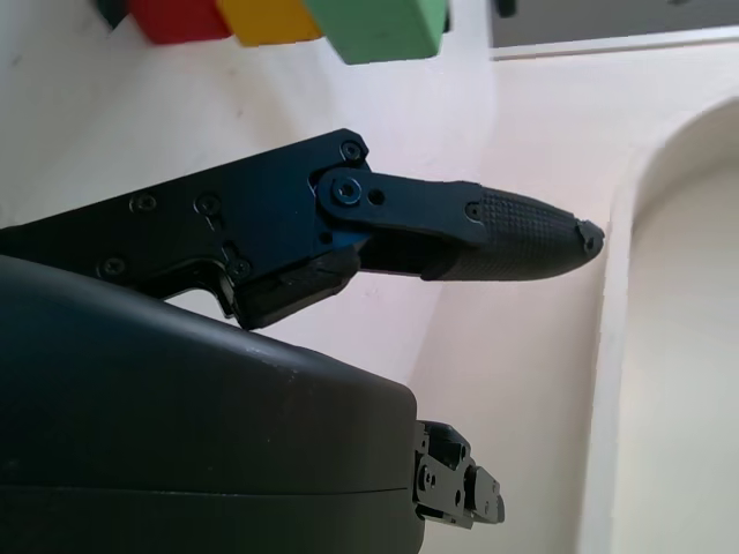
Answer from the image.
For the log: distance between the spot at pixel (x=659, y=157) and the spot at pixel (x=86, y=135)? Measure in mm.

867 millimeters

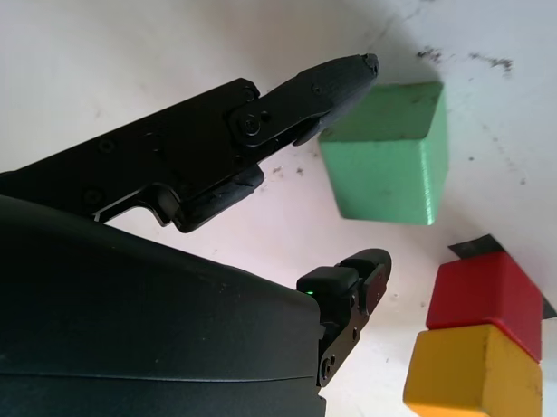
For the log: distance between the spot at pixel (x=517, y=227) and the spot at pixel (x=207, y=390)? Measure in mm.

197 millimeters

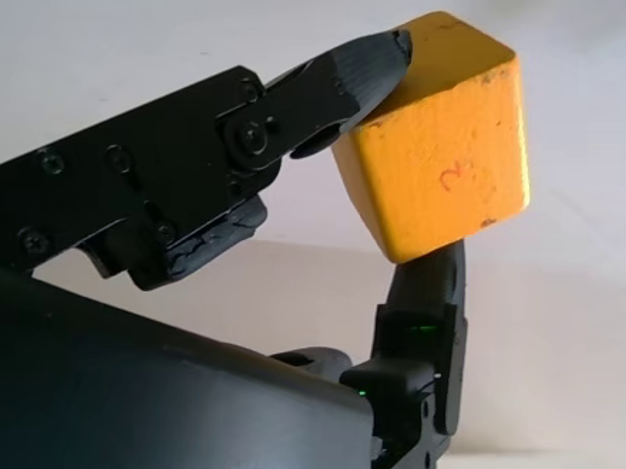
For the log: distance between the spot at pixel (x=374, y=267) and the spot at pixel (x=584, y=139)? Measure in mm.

341 millimeters

